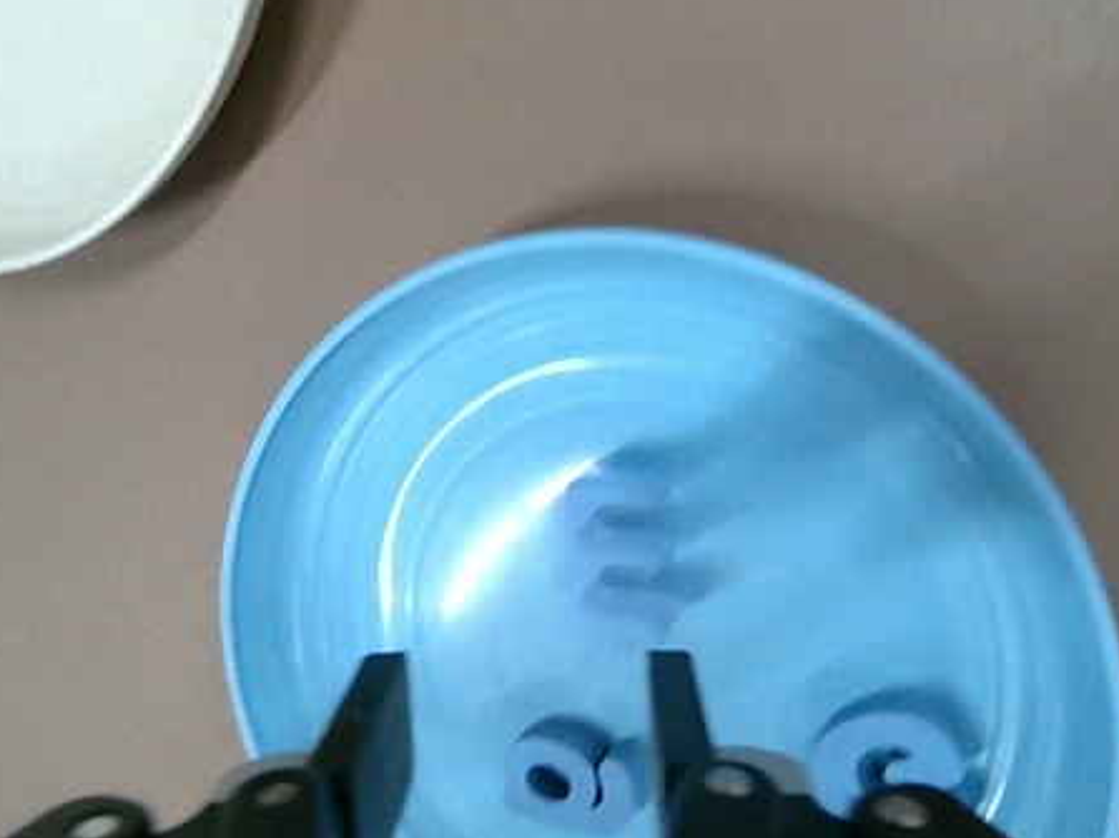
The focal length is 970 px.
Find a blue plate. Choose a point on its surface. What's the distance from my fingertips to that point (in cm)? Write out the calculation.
Where the fingertips would meet: at (525, 698), depth ~ 16.4 cm
Blue plate: at (588, 447), depth ~ 21.8 cm
Forward = object depth - fingertip depth = 21.8 - 16.4 = 5.4 cm
Right of the fingertips ~ 1.0 cm
Down from the fingertips ~ -3.7 cm
Total distance = sqrt(forward**2 + right**2 + down**2) = sqrt(5.4**2 + 1.0**2 + (-3.7)**2) = 6.6 cm
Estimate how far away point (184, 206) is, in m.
0.252
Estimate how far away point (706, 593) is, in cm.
21.5
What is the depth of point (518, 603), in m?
0.230
